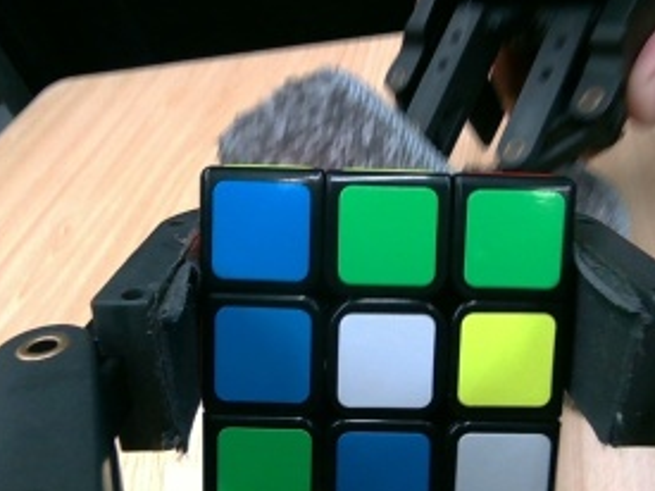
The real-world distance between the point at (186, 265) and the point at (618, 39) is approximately 0.123 m.
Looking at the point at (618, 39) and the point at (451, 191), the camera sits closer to the point at (451, 191).
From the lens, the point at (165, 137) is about 0.439 m away.
